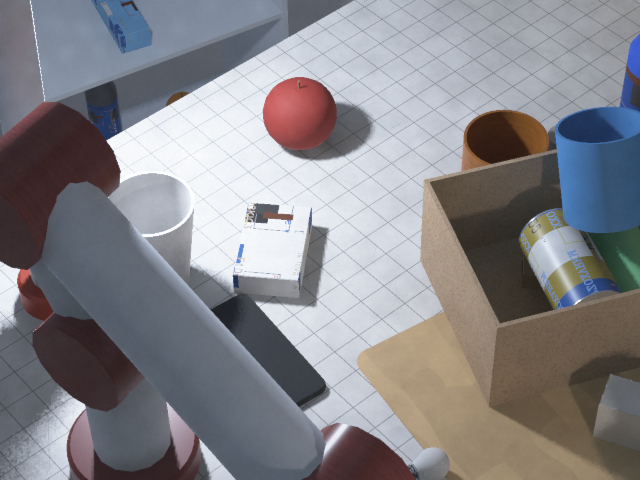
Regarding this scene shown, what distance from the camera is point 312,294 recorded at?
1643 millimetres

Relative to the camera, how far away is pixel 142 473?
1455 millimetres

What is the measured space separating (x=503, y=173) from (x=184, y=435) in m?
0.417

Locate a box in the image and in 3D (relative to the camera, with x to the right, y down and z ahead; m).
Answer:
[273, 250], at (-0.048, 0.011, 1.647)

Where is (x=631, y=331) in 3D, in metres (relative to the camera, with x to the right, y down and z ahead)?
(0.298, 0.087, 1.522)

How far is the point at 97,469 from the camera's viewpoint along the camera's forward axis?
4.786 feet

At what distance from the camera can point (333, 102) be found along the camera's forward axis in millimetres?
1759

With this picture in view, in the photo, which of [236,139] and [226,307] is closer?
[226,307]

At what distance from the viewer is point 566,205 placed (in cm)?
155.8

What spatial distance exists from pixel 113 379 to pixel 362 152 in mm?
565

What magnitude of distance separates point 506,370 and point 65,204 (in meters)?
0.484

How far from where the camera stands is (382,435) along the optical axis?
1.522 meters

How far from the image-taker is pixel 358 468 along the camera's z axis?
1174mm

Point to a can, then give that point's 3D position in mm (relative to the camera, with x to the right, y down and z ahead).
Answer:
(565, 261), at (239, 21, 1550)

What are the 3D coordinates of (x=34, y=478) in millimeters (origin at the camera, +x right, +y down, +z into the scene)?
(-268, 224, 1495)

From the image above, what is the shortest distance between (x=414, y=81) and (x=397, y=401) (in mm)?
466

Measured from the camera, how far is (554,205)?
5.466ft

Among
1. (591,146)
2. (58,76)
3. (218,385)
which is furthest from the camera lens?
(58,76)

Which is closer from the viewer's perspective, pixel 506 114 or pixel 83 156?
pixel 83 156
